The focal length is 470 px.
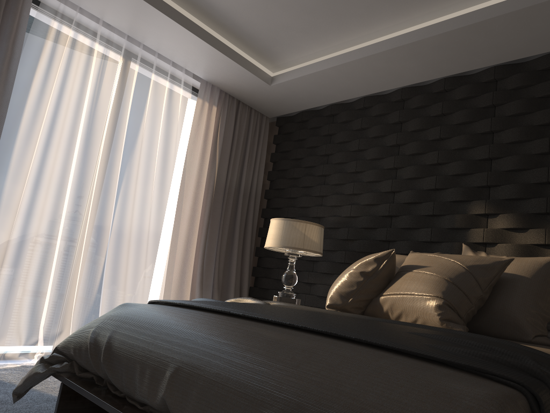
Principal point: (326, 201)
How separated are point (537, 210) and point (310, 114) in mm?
2461

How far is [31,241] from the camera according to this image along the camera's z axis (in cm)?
315

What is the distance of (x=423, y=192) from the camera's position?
11.8 feet

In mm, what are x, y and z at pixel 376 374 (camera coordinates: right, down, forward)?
(117, 409, 1123)

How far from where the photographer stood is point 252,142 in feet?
16.1

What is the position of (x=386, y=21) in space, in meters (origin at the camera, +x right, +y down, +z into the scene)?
(0.43, -1.29, 3.40)

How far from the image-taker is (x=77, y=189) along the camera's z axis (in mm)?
3450

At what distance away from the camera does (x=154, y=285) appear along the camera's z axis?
3991mm

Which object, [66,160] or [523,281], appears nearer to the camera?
[523,281]

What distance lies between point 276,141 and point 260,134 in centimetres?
19

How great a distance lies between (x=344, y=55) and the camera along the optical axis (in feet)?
12.2

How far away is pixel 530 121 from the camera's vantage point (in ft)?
10.4

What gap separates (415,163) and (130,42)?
8.14 ft

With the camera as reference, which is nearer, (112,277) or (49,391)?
(49,391)

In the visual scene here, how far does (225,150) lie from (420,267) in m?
2.77

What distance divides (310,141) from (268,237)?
1.33 meters

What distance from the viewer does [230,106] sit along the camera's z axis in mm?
4664

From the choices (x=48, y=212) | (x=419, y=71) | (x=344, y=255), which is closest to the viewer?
(x=48, y=212)

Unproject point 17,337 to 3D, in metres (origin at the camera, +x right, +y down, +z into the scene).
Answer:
(-2.04, 0.89, 3.11)

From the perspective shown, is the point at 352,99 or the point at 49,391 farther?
the point at 352,99

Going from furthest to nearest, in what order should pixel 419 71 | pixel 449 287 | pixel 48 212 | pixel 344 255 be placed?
pixel 344 255, pixel 419 71, pixel 48 212, pixel 449 287

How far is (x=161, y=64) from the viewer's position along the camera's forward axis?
4019 millimetres

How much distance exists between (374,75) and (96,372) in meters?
2.92
